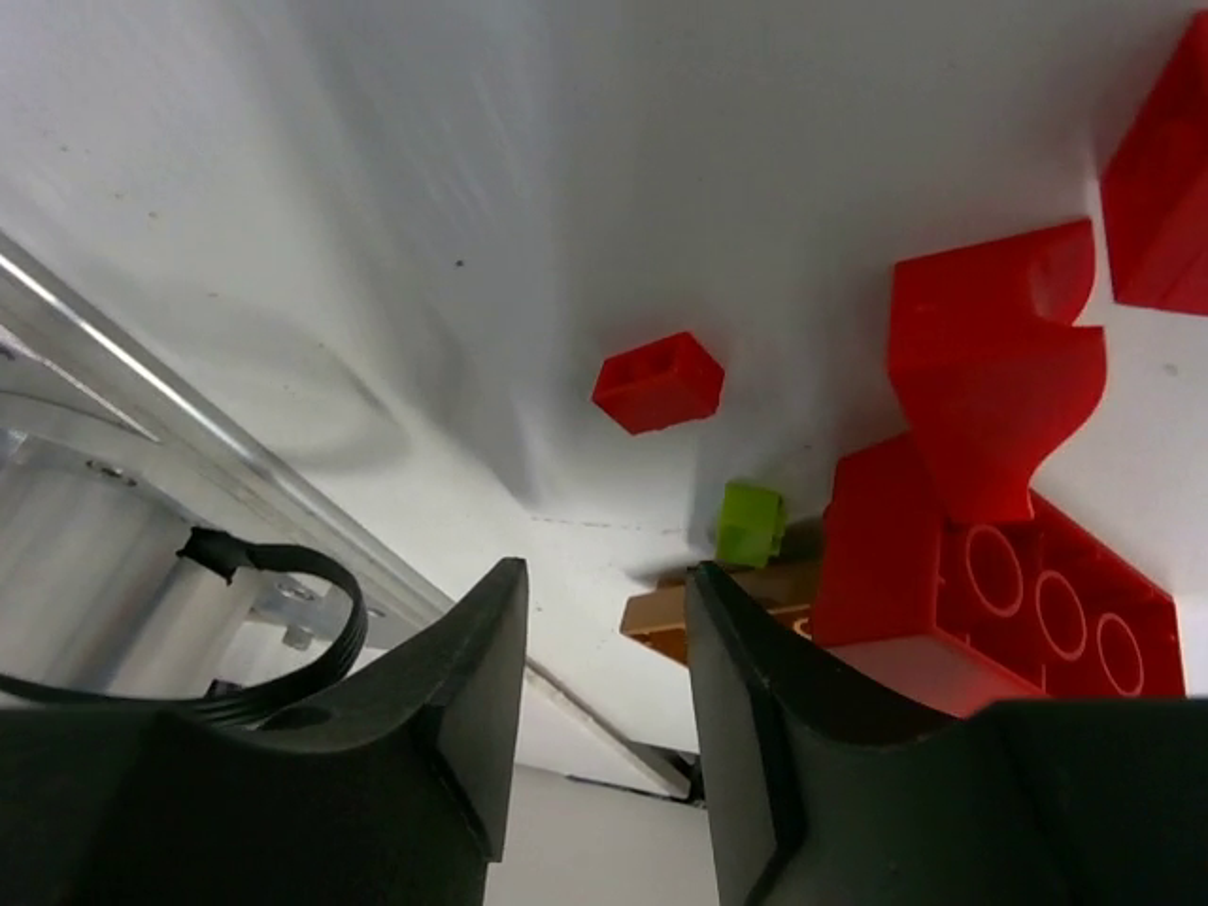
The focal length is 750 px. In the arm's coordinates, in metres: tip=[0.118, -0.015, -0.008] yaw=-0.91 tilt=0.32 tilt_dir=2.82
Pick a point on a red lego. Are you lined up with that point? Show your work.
Red lego: at (661, 385)
Where the gripper would land: (617, 523)
Offset right in the picture ≈ 0.008 m
Offset up in the picture ≈ 0.059 m
Picture right, in the arm's axes = (cos(yaw), sin(yaw)) = (cos(-0.91), sin(-0.91)) = (0.614, -0.790)
Picture up, in the arm's axes = (-sin(yaw), cos(yaw)) = (0.790, 0.614)
Move = offset right × picture right + offset up × picture up = 0.008 × (0.614, -0.790) + 0.059 × (0.790, 0.614) = (0.052, 0.030) m
Goal = tip + move = (0.118, -0.015) + (0.052, 0.030) = (0.170, 0.015) m
Distance to move = √(0.052² + 0.030²) = 0.060 m
Lined up (within 0.02 m)? 0.060 ≥ 0.02, so no
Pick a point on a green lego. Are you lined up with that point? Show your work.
Green lego: at (752, 510)
Where the gripper would land: (617, 523)
Offset right in the picture ≈ 0.025 m
Offset up in the picture ≈ 0.022 m
Picture right, in the arm's axes = (cos(yaw), sin(yaw)) = (cos(-0.91), sin(-0.91)) = (0.614, -0.790)
Picture up, in the arm's axes = (-sin(yaw), cos(yaw)) = (0.790, 0.614)
Move = offset right × picture right + offset up × picture up = 0.025 × (0.614, -0.790) + 0.022 × (0.790, 0.614) = (0.033, -0.006) m
Goal = tip + move = (0.118, -0.015) + (0.033, -0.006) = (0.151, -0.021) m
Distance to move = √(0.033² + (-0.006)²) = 0.034 m
Lined up (within 0.02 m)? 0.034 ≥ 0.02, so no
